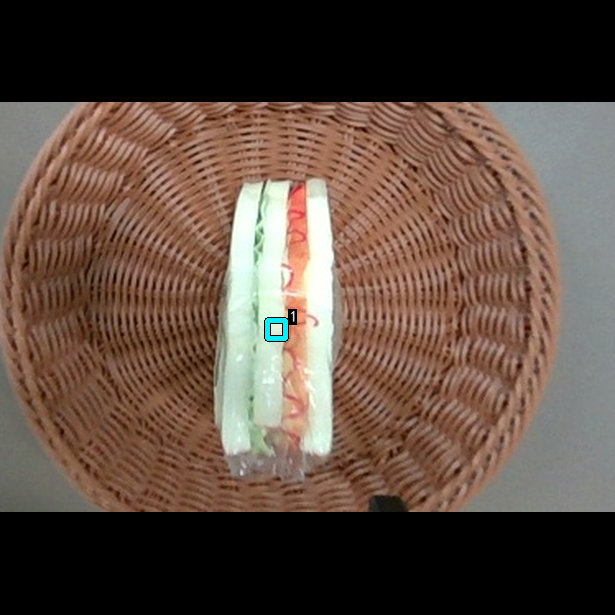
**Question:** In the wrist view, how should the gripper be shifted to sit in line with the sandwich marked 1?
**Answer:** The alignment correction needed for the sandwich marked 1 in the gripper's own frame is 3.3 cm to the right and 1.7 cm up.

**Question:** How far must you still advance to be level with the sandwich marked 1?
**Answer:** Projected onto the approach axis, the distance from the fingertips to the sandwich marked 1 comes to 13.2 cm.

